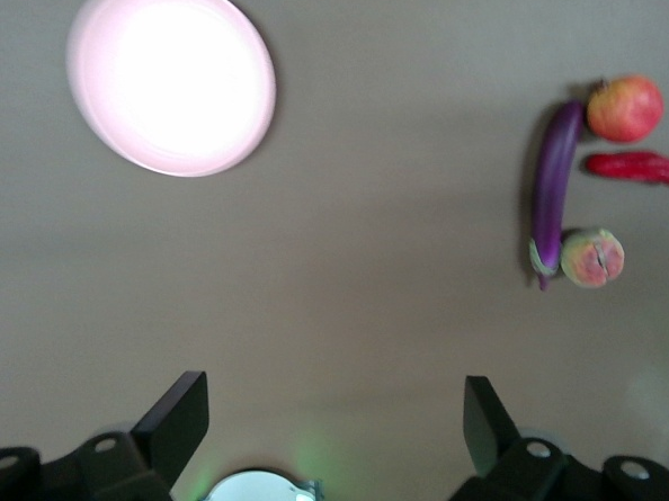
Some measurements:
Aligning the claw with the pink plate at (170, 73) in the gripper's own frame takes 19.9cm left and 21.0cm up.
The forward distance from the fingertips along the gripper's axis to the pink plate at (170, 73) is 32.3cm.
